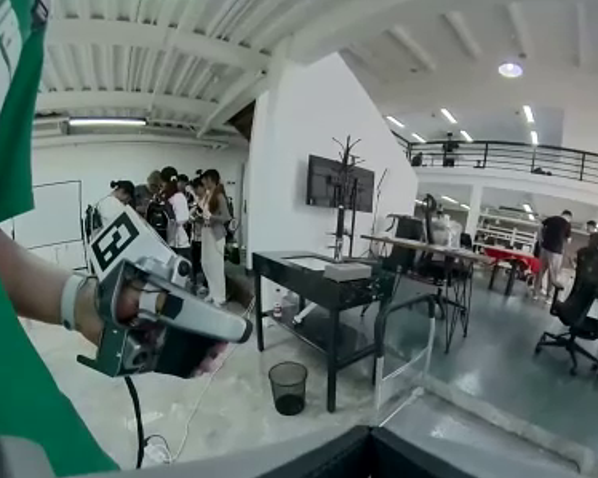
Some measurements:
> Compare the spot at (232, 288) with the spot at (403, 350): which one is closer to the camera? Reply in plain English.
Looking at the spot at (232, 288) and the spot at (403, 350), what sits nearer the lens is the spot at (403, 350).
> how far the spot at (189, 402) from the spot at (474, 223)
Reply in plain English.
As the crow flies, the spot at (189, 402) to the spot at (474, 223) is 6.94 m.
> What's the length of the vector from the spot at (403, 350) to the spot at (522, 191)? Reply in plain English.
A string stretched from the spot at (403, 350) to the spot at (522, 191) would measure 6.01 m.
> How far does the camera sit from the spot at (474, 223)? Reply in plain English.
Relative to the camera, the spot at (474, 223) sits at a depth of 5.47 m.
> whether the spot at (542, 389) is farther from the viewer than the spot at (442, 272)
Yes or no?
No
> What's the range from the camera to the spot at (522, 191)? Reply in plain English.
The image puts the spot at (522, 191) at a depth of 4.52 m.
